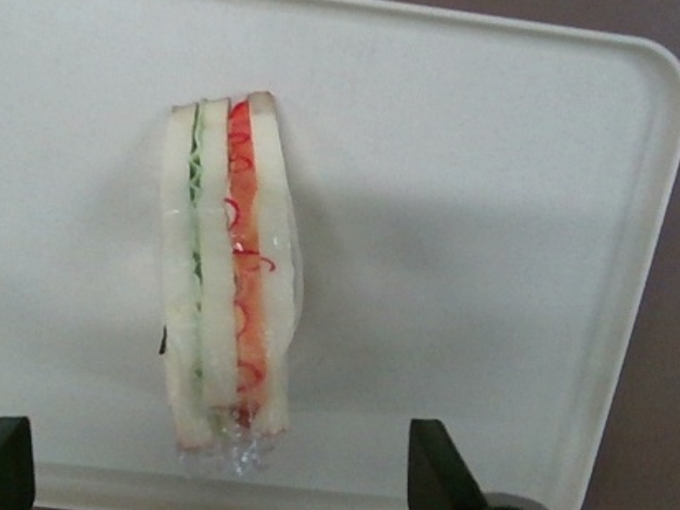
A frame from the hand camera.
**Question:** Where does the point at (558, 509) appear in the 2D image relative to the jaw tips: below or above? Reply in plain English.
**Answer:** In the 2D image, the point at (558, 509) is below the jaw tips.

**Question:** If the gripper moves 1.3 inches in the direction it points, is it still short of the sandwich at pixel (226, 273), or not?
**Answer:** Yes.

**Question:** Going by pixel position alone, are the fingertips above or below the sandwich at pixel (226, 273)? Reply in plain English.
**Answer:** The fingertips appear below the sandwich at pixel (226, 273) in the picture.

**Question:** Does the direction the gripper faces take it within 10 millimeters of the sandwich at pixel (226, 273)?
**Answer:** No.

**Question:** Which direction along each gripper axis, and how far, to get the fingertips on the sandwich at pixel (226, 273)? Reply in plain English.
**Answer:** The TCP reaches the sandwich at pixel (226, 273) after a tool-frame translation of 0.5 centimeters to the left, 2.2 centimeters up and 7.7 centimeters forward.

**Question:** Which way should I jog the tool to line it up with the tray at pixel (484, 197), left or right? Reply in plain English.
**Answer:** To bring the tool in line with the tray at pixel (484, 197), nudge it right.

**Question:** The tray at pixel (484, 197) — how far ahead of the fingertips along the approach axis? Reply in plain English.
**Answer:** The forward offset of the tray at pixel (484, 197) from the gripper's fingertips along the tool axis is 14.4 centimeters.

